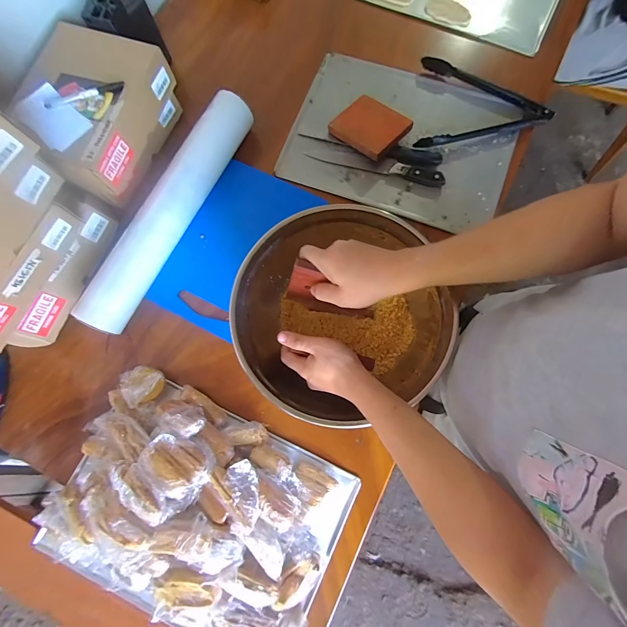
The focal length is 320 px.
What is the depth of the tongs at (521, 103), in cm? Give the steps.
Endpoints: (412, 145), (554, 112)
Actual span: about 30.9 cm
Apparent span = sqrt((554 - 412)^2 + (145 - 112)^2) = 146 px
Depth = focal length * actual span / apparent span = 320 * 30.9 / 146 = 67.7 cm
